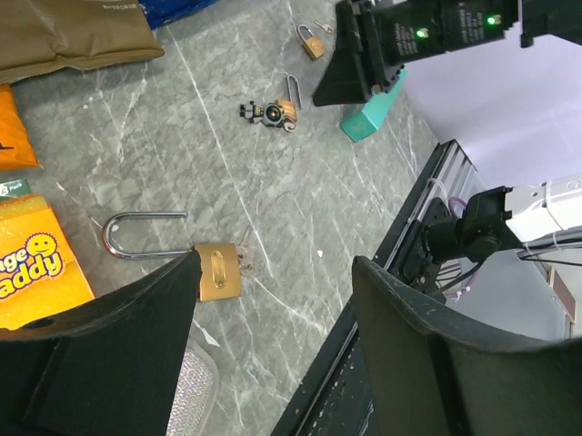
**Question:** closer to camera: pixel (306, 214) or pixel (21, 270)?
A. pixel (21, 270)
B. pixel (306, 214)
**Answer:** A

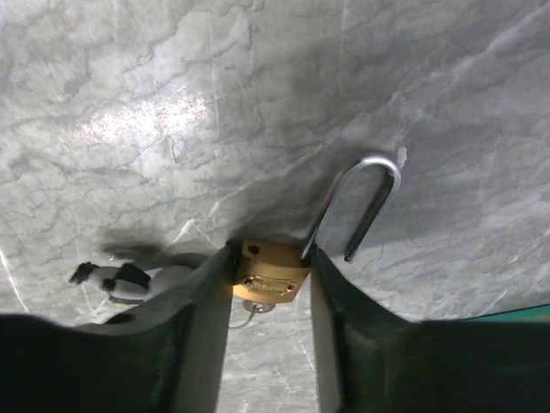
**Question:** closer to camera: pixel (158, 307) or pixel (347, 215)?
A. pixel (347, 215)
B. pixel (158, 307)
**Answer:** B

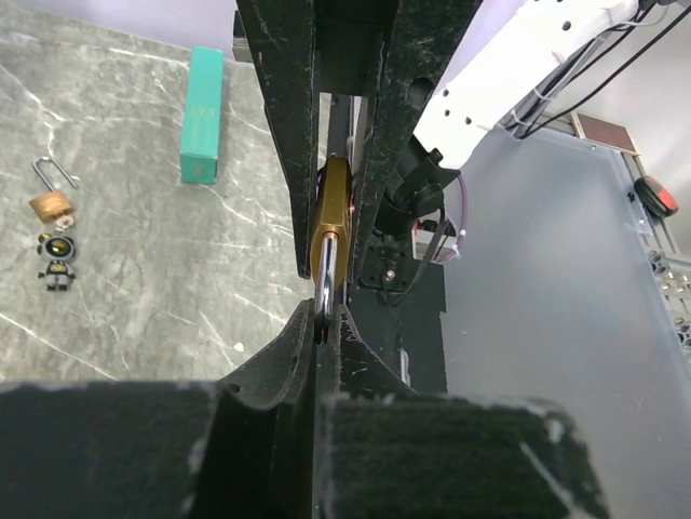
**Question:** closer to camera: pixel (394, 226) or pixel (233, 355)?
A. pixel (394, 226)
B. pixel (233, 355)
**Answer:** B

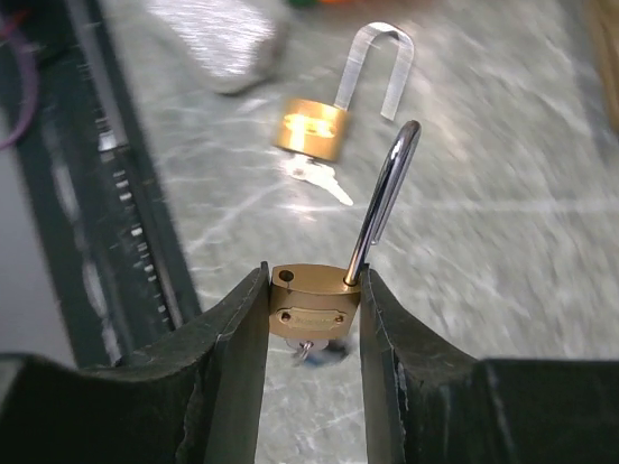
**Question:** closer to camera: pixel (381, 53) or pixel (548, 369)?
A. pixel (381, 53)
B. pixel (548, 369)
**Answer:** B

